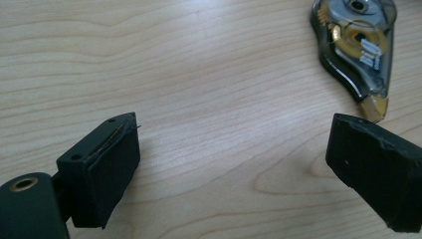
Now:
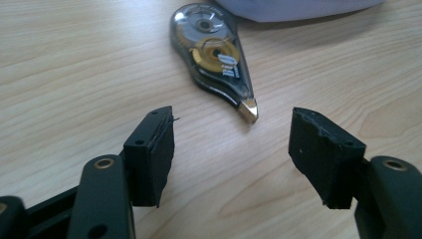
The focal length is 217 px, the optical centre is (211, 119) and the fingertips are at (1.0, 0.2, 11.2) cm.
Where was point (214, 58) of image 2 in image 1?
[355, 42]
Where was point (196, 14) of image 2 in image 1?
out of view
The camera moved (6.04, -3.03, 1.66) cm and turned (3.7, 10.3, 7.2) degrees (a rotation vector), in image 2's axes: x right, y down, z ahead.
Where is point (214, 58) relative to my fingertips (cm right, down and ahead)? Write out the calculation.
Match in image 1: (355, 42)
Lens distortion: small
Without the rotation = (355, 42) rotated by (-3.7, -10.3, -7.2) degrees = (294, 50)
Parallax in x = 294 - 214 = 80 px
Pixels from centre = 294 - 211 = 83 px
Depth = (focal length · move right - pixels from centre · move ahead) / parallax = (217 · 6.04 - 83 · 1.66) / 80 = (1310.68 - 137.78) / 80 = 1172.9 / 80 = 14.7 cm
Right of the camera = (x - centre x) · depth / focal length = (214 - 211) · 14.7 / 217 = 0.2 cm
Down from the camera = (y - centre y) · depth / focal length = (58 - 119) · 14.7 / 217 = -4.1 cm
From the fingertips = (right, down, depth) - fingertips = (0.2, -4.1, 14.7) - (1.0, 0.2, 11.2) = (-0.8, -4.3, 3.5) cm
Is that point where the fingertips would close? no
